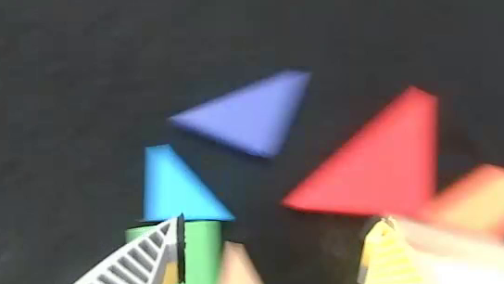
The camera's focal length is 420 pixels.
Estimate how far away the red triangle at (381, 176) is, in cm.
19.9
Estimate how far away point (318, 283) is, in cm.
19.8
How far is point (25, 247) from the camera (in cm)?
19.0
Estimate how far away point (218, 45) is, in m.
0.218
